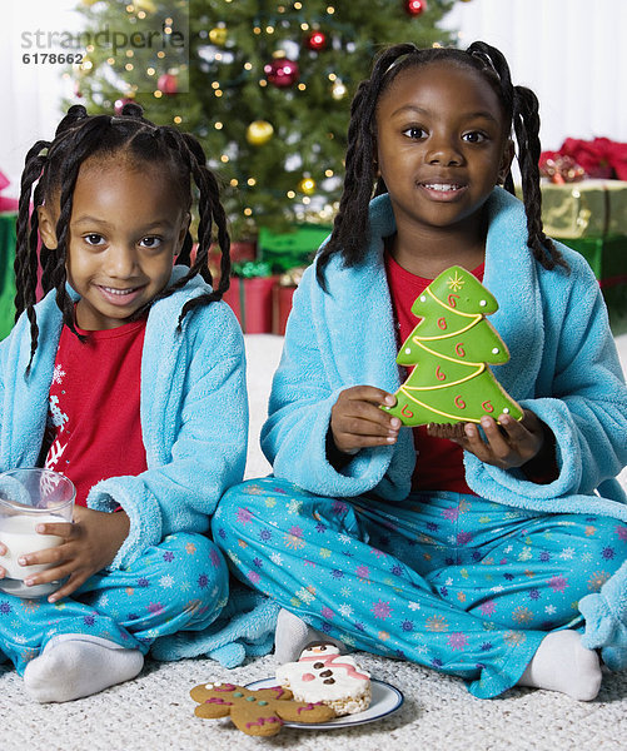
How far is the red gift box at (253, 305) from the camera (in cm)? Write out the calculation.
Opposite edges: (251, 278), (251, 334)
True size ≈ 19.0 cm
Size in the image = 334 − 278 = 56 px
Focal length ≈ 1070 px
Depth = focal length × true size / size in the image = 1070 × 19.0 / 56 = 363.0 cm
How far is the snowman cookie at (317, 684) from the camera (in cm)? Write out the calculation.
Opposite edges: (277, 668), (370, 703)
True size ≈ 10.8 cm
Size in the image = √((370 − 277)² + (703 − 668)²) = 99 px
Depth = focal length × true size / size in the image = 1070 × 10.8 / 99 = 116.7 cm
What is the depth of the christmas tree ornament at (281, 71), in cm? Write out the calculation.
Opposite edges: (264, 71), (298, 71)
True size ≈ 11.1 cm
Size in the image = 298 − 264 = 34 px
Depth = focal length × true size / size in the image = 1070 × 11.1 / 34 = 349.3 cm
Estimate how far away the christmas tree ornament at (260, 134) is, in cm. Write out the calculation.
Opposite edges: (246, 132), (273, 132)
True size ≈ 9.1 cm
Size in the image = 273 − 246 = 27 px
Depth = focal length × true size / size in the image = 1070 × 9.1 / 27 = 360.6 cm
